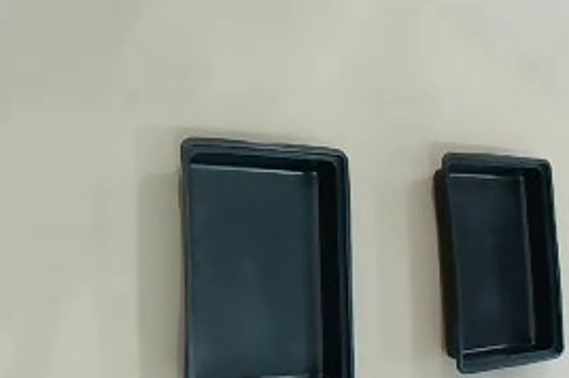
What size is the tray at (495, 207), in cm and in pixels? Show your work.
Actual size: about 19.0 cm
Opposite edges: (491, 155), (506, 367)
Size in pixels = sqrt((506 - 491)^2 + (367 - 155)^2) = 213 px
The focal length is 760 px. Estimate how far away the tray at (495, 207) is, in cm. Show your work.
Distance from the camera = focal length * actual size / size in pixels = 760 * 19.0 / 213 = 67.8 cm
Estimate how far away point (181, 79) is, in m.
0.55
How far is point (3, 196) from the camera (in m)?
0.50
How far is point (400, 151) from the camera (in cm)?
64.2
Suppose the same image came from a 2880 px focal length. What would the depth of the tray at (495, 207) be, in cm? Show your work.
Distance from the camera = focal length * actual size / size in pixels = 2880 * 19.0 / 213 = 256.9 cm
